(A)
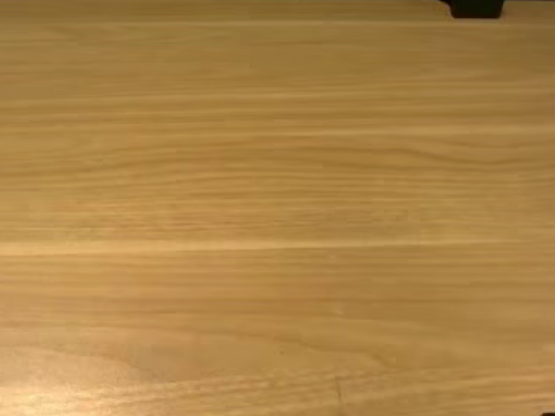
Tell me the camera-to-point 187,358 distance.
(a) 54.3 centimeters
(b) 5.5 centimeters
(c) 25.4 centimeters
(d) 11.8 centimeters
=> c
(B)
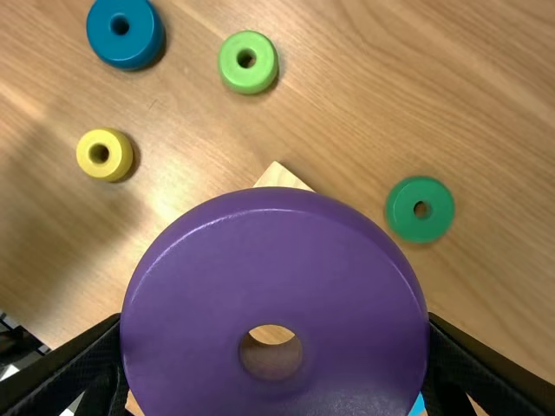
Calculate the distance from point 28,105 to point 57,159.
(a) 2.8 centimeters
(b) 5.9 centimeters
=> b
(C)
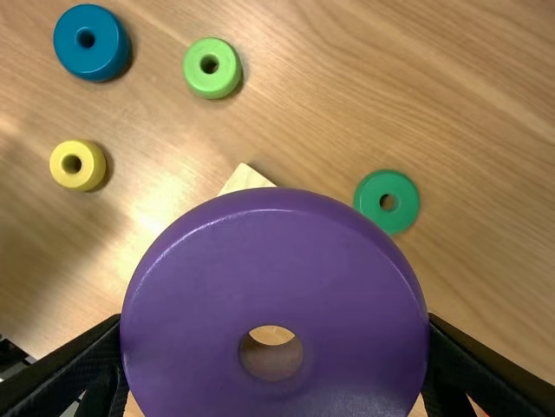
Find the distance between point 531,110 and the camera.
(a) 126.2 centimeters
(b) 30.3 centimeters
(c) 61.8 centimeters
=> b
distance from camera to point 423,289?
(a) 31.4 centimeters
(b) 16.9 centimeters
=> a
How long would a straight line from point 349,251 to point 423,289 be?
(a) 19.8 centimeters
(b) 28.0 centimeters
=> b
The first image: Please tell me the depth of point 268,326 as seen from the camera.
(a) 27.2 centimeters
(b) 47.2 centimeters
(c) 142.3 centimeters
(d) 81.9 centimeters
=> a
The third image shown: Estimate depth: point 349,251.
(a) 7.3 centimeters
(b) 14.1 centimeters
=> a
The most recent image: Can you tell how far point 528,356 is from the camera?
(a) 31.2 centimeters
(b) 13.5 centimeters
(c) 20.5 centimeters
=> a
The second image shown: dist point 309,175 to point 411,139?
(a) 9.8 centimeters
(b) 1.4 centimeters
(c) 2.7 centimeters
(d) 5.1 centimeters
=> a
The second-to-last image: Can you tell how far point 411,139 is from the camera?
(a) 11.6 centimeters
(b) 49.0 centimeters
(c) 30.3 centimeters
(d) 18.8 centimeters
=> c
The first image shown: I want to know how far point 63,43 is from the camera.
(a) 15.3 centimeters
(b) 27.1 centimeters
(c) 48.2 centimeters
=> c
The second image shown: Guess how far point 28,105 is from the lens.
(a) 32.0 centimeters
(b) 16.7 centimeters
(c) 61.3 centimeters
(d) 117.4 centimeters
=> a
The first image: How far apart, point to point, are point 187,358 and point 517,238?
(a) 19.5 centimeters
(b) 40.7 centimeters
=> a
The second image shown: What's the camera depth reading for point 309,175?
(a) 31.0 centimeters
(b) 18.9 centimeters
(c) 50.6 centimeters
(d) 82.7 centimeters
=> a
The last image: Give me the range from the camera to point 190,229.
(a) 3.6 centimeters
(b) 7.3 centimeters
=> b
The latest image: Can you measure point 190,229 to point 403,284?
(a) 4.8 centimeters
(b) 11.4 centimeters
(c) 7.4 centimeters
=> a
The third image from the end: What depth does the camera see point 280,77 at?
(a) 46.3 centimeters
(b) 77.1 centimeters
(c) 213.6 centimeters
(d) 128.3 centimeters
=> a
